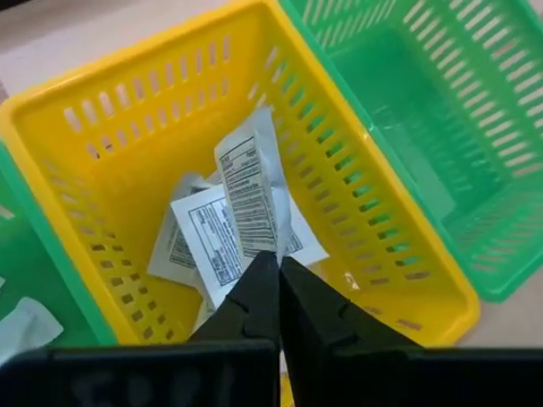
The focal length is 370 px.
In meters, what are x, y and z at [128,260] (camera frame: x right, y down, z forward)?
(-0.064, 0.025, 0.158)

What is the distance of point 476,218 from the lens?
21.0cm

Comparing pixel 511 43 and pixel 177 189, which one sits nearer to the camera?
pixel 177 189

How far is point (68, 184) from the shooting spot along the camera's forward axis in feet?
0.45

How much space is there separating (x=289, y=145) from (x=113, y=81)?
86 millimetres

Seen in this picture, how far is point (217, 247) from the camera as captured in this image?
0.15 metres

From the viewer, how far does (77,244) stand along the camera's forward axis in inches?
4.37

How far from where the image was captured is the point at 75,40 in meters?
0.18

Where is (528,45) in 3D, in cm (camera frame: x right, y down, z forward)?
(12.5, -7.7, 18.6)

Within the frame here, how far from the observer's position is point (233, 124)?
0.627 feet

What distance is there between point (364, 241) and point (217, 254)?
6.9 cm

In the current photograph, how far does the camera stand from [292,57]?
0.15 meters

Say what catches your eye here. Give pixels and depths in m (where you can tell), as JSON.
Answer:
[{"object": "white sachet", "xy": [247, 195]}, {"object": "yellow bin", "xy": [97, 124], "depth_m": 0.147}]

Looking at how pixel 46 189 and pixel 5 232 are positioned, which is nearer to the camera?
pixel 46 189

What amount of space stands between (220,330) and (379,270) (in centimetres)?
12.7

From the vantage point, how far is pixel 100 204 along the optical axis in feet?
0.54

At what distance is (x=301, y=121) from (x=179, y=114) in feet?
0.20

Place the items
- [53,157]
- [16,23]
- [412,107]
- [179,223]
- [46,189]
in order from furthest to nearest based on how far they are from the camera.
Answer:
[412,107] → [16,23] → [179,223] → [53,157] → [46,189]
